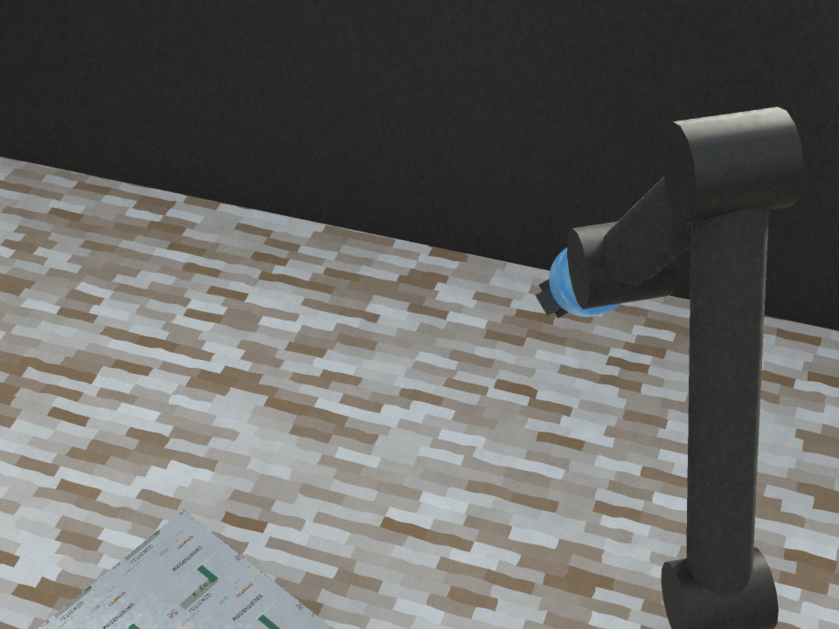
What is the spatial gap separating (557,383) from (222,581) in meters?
0.385

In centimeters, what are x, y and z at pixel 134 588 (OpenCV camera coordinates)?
(-22.4, 21.6, 105.5)

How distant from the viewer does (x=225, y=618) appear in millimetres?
1032

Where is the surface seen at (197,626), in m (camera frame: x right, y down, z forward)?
(-0.170, 0.240, 1.028)

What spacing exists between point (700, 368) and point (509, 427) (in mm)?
436

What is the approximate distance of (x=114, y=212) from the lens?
1473mm

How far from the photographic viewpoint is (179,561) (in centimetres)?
107.2

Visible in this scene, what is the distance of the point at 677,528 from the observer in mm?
1147

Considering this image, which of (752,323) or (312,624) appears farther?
(312,624)

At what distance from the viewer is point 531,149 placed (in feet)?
4.208

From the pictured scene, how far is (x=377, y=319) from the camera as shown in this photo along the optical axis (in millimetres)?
1340

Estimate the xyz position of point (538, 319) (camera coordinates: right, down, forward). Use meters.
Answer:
(0.119, 0.005, 1.333)

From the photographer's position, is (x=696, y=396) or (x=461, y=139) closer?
(x=696, y=396)

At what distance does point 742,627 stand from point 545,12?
56.0cm

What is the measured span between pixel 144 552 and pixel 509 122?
0.519 metres

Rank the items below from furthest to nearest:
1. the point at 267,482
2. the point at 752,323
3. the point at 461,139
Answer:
the point at 461,139
the point at 267,482
the point at 752,323

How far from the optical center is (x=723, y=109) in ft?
3.871

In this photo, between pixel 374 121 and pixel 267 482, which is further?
pixel 374 121

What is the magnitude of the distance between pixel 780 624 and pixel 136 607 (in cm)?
51.1

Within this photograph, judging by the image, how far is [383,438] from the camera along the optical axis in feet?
4.032

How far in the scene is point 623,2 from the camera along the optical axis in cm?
114.0

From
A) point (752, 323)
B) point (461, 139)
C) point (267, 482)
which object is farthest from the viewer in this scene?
point (461, 139)

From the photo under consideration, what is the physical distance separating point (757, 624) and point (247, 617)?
0.384m
